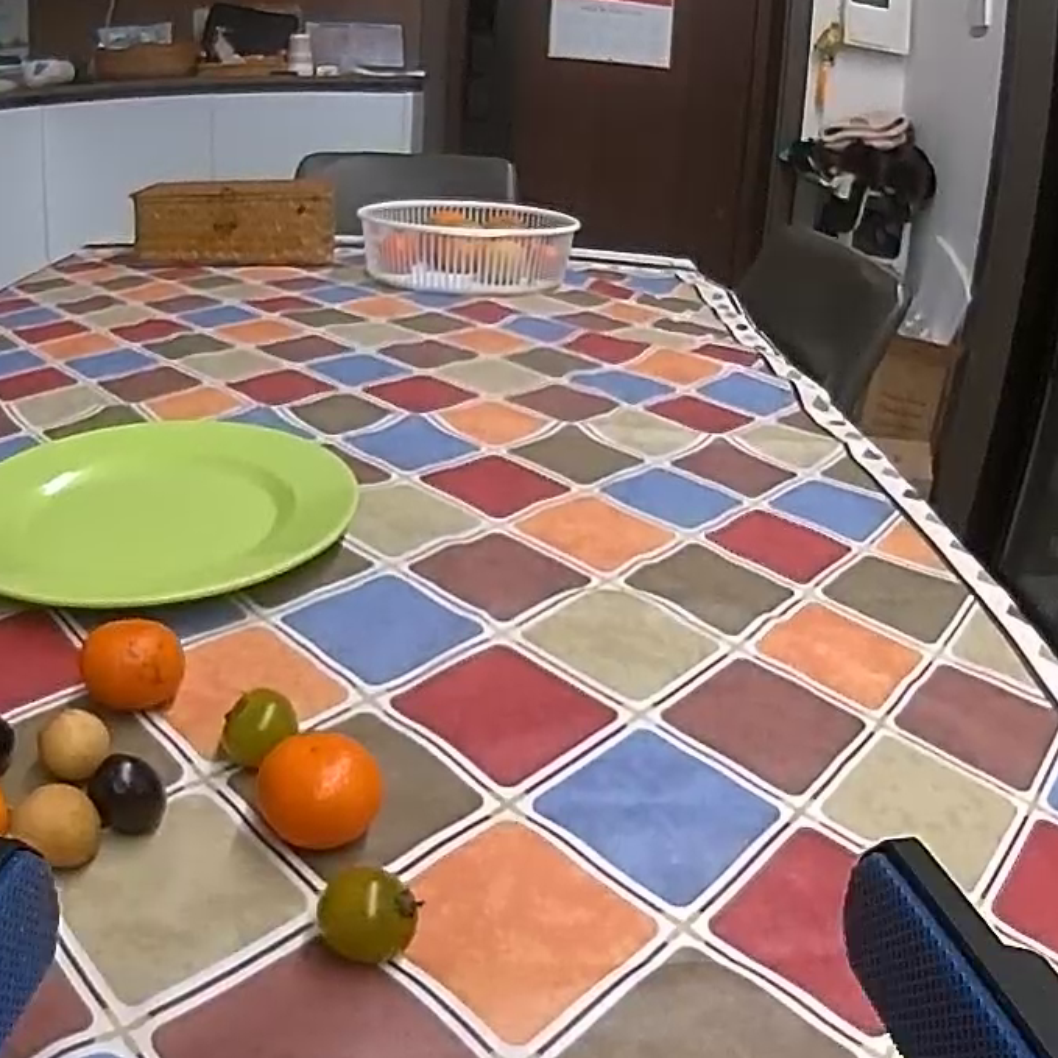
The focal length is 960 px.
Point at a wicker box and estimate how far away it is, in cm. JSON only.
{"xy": [183, 218], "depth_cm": 110.7}
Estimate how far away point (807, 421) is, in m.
0.71
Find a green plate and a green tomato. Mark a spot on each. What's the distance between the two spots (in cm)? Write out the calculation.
Green plate: at (139, 514), depth ~ 49.5 cm
Green tomato: at (363, 909), depth ~ 25.0 cm
Offset across the image ~ 18.6 cm
Depth offset = 49.5 - 25.0 = 24.5 cm
Straight-line distance = sqrt(offset across the image**2 + depth offset**2) = sqrt(18.6**2 + 24.5**2) = 30.8 cm
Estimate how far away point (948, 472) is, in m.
2.02
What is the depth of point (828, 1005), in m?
0.24
